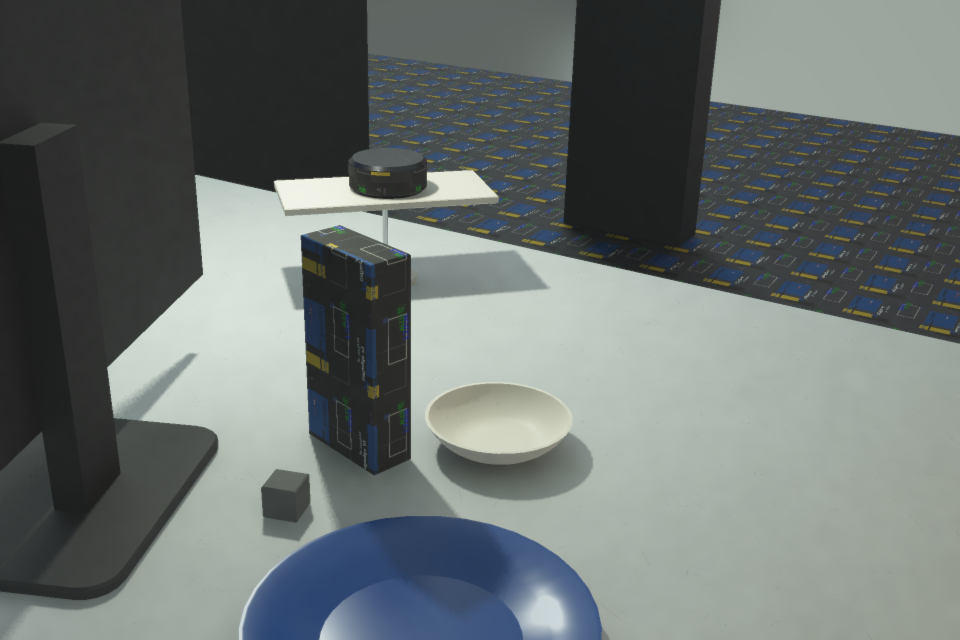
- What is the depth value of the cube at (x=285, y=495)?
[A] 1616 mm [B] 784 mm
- B
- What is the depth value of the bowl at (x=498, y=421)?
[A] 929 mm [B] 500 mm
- A
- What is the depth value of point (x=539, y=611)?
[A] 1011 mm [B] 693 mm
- B
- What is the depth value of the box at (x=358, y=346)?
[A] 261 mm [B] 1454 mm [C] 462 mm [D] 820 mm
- D
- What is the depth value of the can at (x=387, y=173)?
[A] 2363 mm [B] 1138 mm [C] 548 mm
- B
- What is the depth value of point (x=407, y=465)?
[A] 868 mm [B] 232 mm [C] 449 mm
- A
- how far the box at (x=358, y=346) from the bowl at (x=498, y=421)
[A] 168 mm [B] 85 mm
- A
